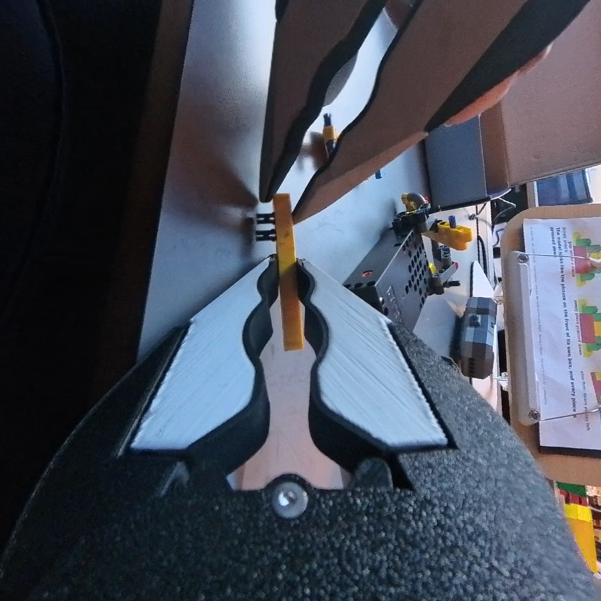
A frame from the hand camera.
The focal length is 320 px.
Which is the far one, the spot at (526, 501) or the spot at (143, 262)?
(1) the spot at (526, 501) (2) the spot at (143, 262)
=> 2
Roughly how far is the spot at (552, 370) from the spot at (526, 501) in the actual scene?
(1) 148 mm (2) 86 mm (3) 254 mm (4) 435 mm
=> 4
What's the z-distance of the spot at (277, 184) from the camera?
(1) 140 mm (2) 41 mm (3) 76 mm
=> 1
